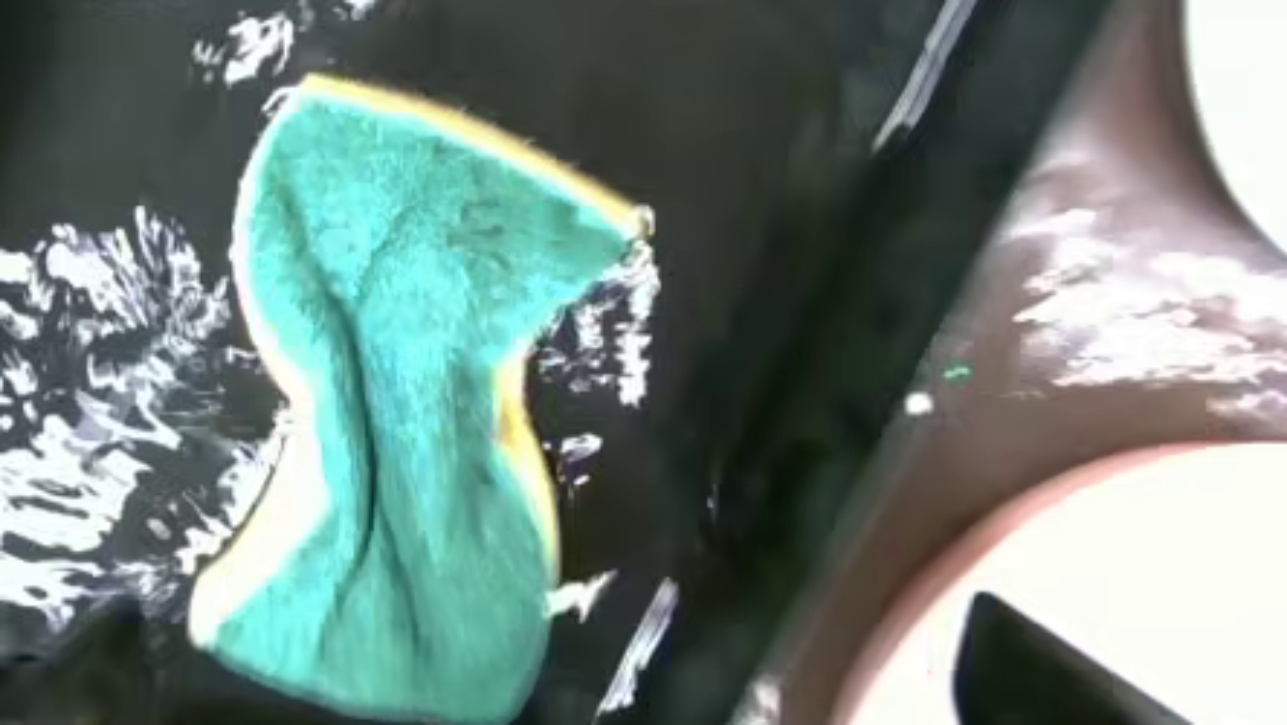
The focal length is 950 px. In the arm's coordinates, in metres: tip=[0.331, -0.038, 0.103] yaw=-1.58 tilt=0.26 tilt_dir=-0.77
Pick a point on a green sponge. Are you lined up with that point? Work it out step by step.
Green sponge: at (424, 236)
Spot straight below the gripper: (472, 370)
Gap right in the picture ≈ -0.008 m
Gap up in the picture ≈ 0.026 m
Picture right, in the arm's axes = (cos(yaw), sin(yaw)) = (cos(-1.58), sin(-1.58)) = (-0.009, -1.000)
Picture up, in the arm's axes = (-sin(yaw), cos(yaw)) = (1.000, -0.009)
Move = gap right * picture right + gap up * picture up = -0.008 * (-0.009, -1.000) + 0.026 * (1.000, -0.009) = (0.026, 0.008) m
Goal = tip + move = (0.331, -0.038) + (0.026, 0.008) = (0.357, -0.030) m
Distance to move = sqrt(0.026^2 + 0.008^2) = 0.027 m
Lined up (within 0.02 m)? 0.027 >= 0.02, so no
